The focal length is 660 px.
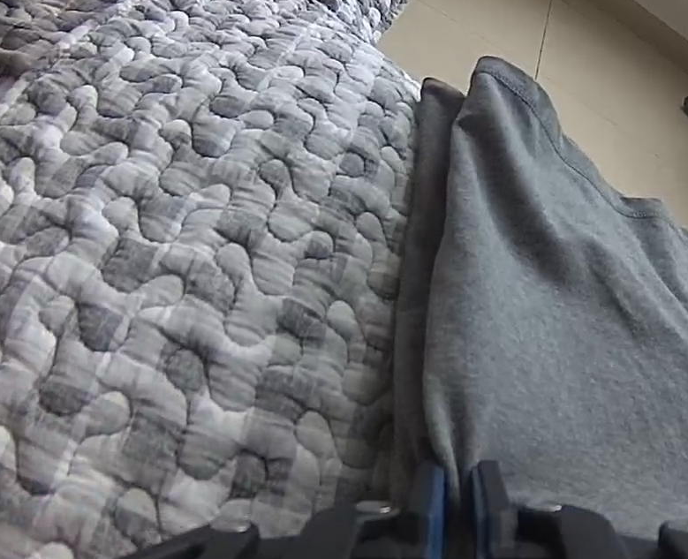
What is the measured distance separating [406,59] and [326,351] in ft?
3.520

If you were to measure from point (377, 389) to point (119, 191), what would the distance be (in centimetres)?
12.3

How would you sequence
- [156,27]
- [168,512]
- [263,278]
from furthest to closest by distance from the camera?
1. [156,27]
2. [263,278]
3. [168,512]

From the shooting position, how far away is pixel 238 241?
0.248 m

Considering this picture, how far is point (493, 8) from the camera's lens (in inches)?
59.82

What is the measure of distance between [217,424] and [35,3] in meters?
0.254

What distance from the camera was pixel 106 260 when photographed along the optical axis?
0.223 m

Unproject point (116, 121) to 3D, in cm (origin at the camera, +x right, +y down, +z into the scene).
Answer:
(-9.6, -6.6, 26.0)

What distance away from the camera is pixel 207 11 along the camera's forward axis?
350 millimetres

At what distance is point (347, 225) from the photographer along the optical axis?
10.81 inches

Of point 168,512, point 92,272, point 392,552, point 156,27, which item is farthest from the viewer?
point 156,27

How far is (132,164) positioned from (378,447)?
143 mm

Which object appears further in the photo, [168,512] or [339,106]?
[339,106]

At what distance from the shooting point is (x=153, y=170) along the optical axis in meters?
0.252

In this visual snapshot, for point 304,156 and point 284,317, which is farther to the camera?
point 304,156

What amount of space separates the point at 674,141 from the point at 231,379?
1621mm

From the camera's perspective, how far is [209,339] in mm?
218

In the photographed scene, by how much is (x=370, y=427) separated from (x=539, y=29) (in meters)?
1.582

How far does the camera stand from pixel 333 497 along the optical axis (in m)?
0.205

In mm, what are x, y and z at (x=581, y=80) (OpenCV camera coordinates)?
(561, -492, 1482)

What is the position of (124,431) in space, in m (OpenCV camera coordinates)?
(-0.067, 0.044, 0.189)

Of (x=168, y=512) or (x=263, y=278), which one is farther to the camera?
(x=263, y=278)

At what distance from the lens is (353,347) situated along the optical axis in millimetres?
246
